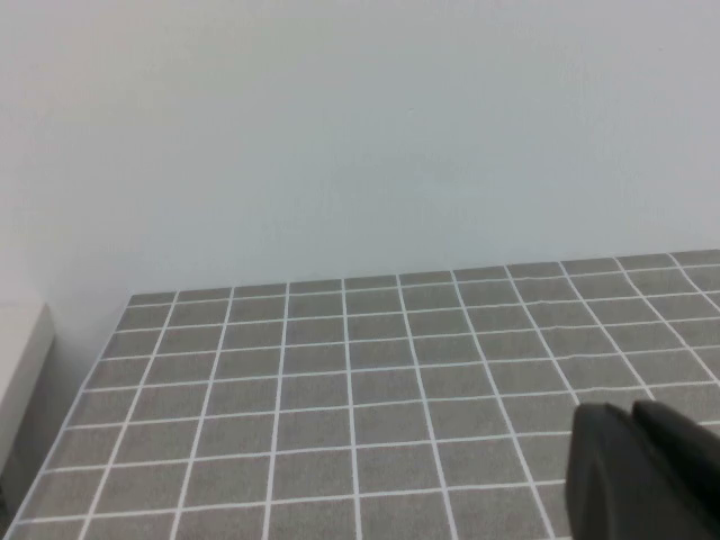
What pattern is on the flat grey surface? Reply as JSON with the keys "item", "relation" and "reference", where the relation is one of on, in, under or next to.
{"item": "grid of white lines", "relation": "on", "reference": "flat grey surface"}
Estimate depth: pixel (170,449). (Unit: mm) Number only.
365
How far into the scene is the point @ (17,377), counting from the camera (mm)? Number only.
450
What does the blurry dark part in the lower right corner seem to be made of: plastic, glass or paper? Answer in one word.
Plastic
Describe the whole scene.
A grey flat surface marked with a grid of white lines stretches back to a plain, pale wall. A blurry dark shape, probably part of the gripper, pokes in at the lower right, and part of a white object shows at the left edge. Nothing is resting on the visible middle of the gridded surface.
